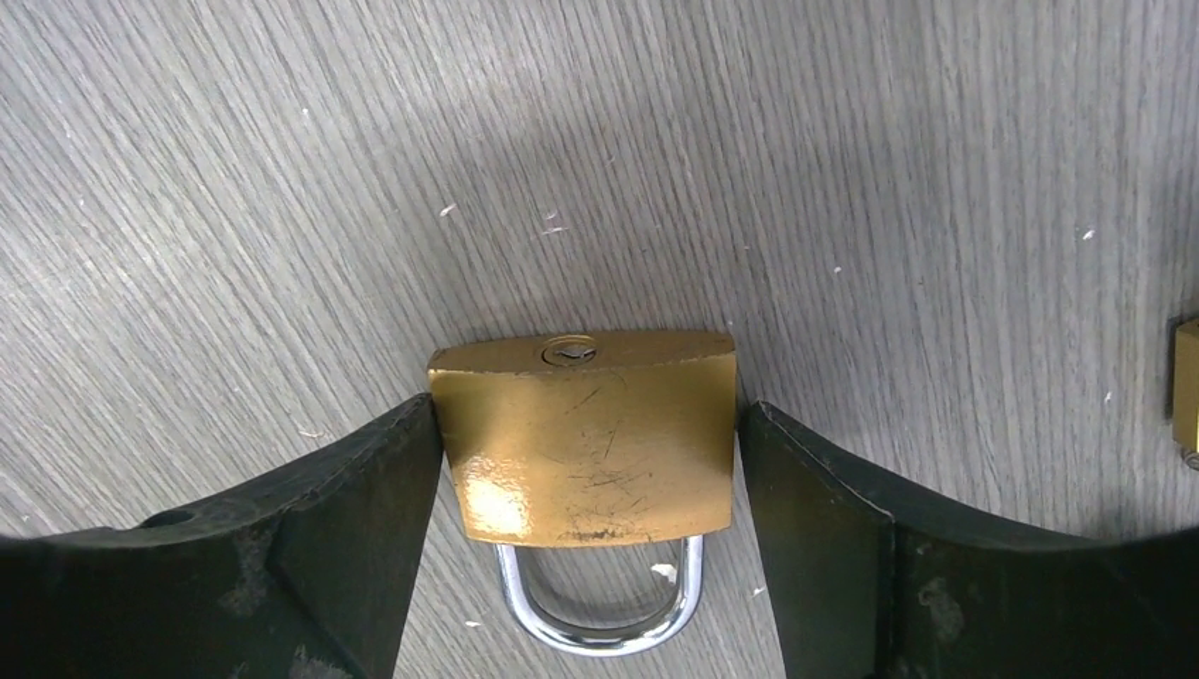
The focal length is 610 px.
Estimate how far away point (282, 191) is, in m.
0.129
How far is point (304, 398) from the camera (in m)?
0.151
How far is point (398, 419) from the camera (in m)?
0.125
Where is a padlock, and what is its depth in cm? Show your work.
Position in the image: (584, 418)
Opposite edges: (459, 499), (731, 489)
Apparent size = sqrt((731 - 459)^2 + (499 - 489)^2) = 272 px
True size: about 6.3 cm
Depth = focal length * true size / apparent size = 610 * 6.3 / 272 = 14.1 cm
